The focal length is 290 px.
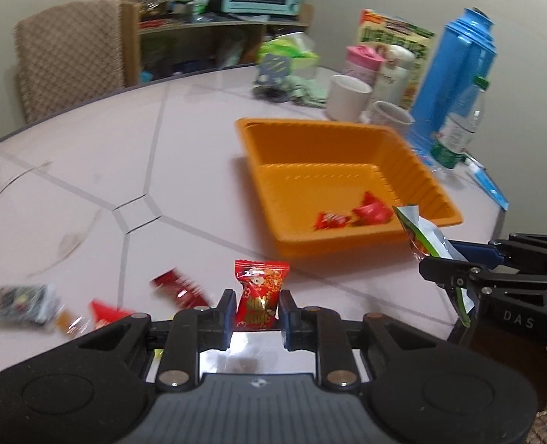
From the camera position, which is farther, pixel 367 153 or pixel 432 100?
pixel 432 100

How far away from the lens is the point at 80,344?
2.59 inches

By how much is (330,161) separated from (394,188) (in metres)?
0.115

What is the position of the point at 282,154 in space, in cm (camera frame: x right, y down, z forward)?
(1.3, -10.0, 41.8)

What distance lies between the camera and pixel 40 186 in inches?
12.44

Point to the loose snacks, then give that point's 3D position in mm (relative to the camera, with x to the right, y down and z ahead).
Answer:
(65, 320), at (-195, 93, 207)

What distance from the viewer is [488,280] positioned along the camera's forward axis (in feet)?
0.449

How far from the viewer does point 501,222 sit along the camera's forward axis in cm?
47.4

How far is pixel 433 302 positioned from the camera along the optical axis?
31.7cm

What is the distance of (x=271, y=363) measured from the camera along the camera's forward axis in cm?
24.2

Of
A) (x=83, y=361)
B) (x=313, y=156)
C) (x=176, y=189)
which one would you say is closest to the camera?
(x=83, y=361)

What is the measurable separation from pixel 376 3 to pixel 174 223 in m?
1.294

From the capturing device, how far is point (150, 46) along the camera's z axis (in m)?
1.118

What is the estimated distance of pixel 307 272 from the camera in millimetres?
314

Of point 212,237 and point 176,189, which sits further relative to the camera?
point 176,189

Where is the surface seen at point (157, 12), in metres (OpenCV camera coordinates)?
(-0.468, -0.879, 0.885)

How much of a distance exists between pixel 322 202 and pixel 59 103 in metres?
1.089

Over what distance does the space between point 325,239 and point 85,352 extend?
226 mm
